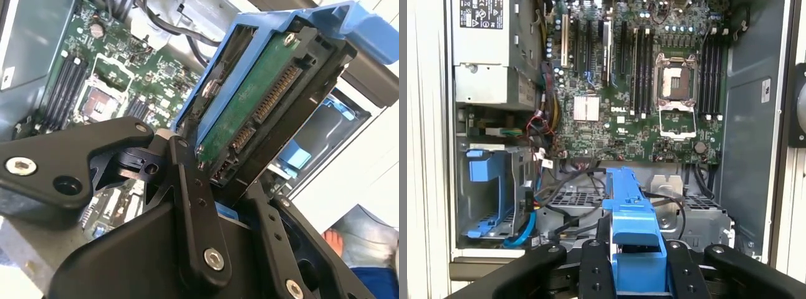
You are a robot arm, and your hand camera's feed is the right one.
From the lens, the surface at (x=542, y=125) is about 397 mm away.
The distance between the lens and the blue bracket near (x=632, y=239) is 103 mm.
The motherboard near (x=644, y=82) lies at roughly 441 mm from the camera.
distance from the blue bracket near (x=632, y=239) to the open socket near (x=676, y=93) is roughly 387 mm
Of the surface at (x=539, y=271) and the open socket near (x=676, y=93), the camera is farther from the open socket near (x=676, y=93).
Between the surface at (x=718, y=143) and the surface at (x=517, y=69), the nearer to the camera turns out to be the surface at (x=517, y=69).
